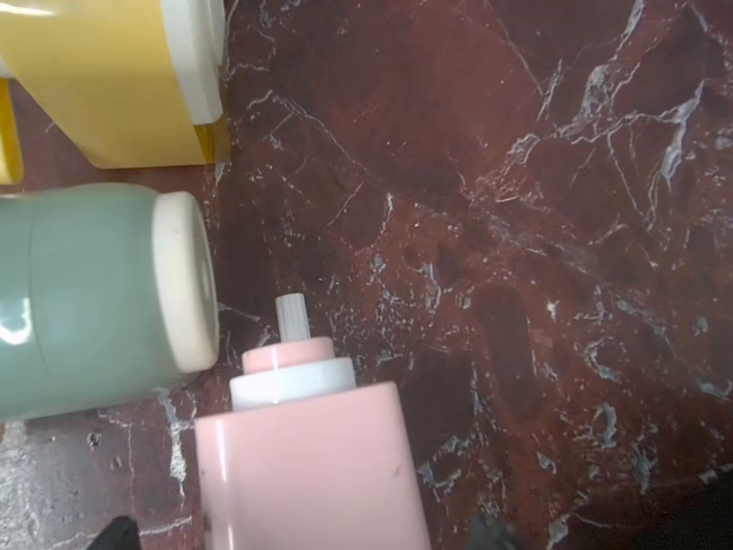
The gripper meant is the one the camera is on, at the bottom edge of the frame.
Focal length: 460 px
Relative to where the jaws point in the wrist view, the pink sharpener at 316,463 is 0.3 centimetres up.
